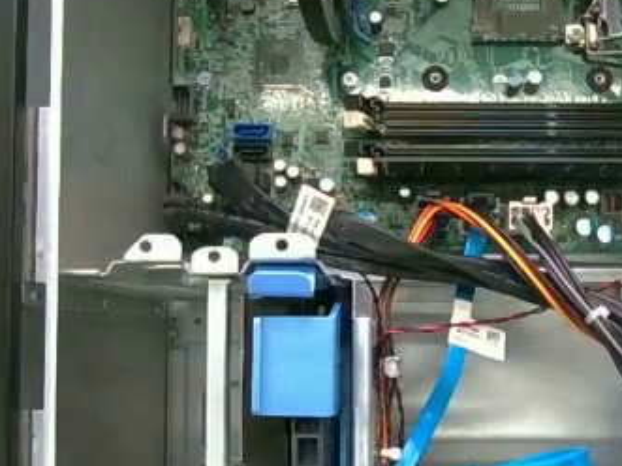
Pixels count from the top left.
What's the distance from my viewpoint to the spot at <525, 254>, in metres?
0.276
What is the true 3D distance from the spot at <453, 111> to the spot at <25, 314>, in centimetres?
20.8
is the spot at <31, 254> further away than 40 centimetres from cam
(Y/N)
N
